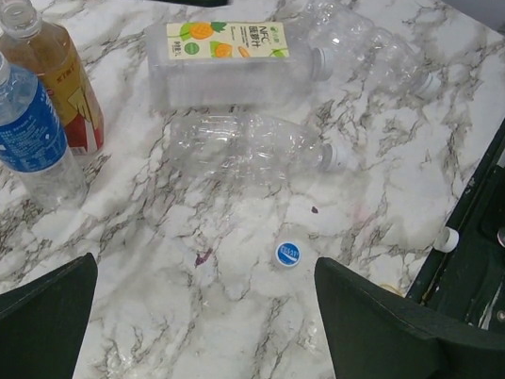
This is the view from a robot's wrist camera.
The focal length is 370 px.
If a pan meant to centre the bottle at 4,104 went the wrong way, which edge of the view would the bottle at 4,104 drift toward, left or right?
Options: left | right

left

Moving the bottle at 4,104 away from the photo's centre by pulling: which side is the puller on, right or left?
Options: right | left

left

